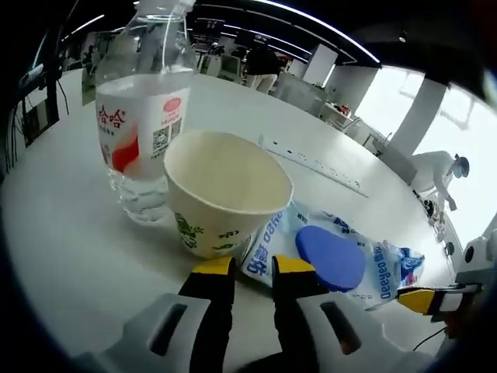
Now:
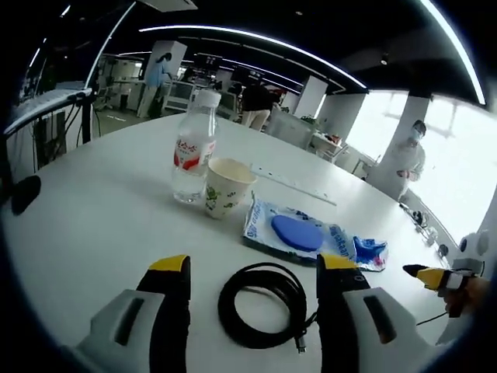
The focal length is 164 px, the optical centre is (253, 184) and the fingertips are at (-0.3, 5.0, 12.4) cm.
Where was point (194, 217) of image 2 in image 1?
[162, 256]
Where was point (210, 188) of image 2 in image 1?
[178, 215]
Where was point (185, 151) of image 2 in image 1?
[106, 127]
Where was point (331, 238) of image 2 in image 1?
[374, 267]
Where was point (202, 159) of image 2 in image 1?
[148, 143]
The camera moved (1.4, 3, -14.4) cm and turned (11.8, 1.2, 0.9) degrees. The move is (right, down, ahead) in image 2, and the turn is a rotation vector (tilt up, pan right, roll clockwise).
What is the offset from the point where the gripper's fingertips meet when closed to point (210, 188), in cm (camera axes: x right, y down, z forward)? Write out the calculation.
Match in image 1: (178, 215)
Lens distortion: small
Without the rotation = (178, 215) rotated by (-11.8, -1.2, -0.9) degrees = (170, 254)
Disparity in y = 254 - 188 = 66 px
Pixels from centre = 254 - 184 = 70 px
Depth = (focal length * move down - pixels from centre * move ahead) / disparity = (164 * 3 - 70 * (-14.4)) / 66 = (492 - (-1008)) / 66 = 1500 / 66 = 22.7 cm
Right of the camera ≈ -6.1 cm
Down from the camera ≈ 0.5 cm
Offset = (right, down, depth) - fingertips = (-6.1, 0.5, 22.7) - (-0.3, 5.0, 12.4) = (-5.8, -4.5, 10.3) cm
Between the fingers? no
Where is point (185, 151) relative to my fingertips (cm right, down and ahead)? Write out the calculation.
Match in image 1: (106, 127)
Lens distortion: too large to triangulate
Estimated depth ≈ 20.6 cm
Right of the camera ≈ -9.3 cm
Down from the camera ≈ -4.5 cm
Offset = (right, down, depth) - fingertips = (-9.3, -4.5, 20.6) - (-0.3, 5.0, 12.4) = (-9.0, -9.5, 8.2) cm
Between the fingers? no
